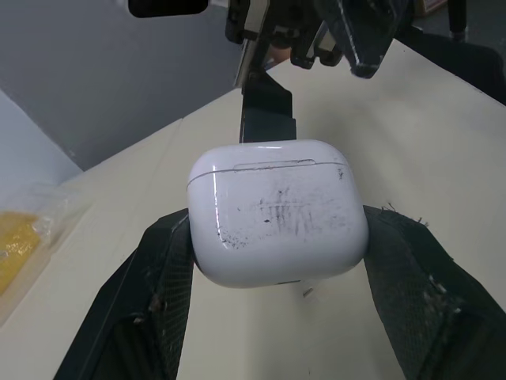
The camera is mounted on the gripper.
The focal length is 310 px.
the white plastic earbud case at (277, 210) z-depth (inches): 3
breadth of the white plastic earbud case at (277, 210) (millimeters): 49
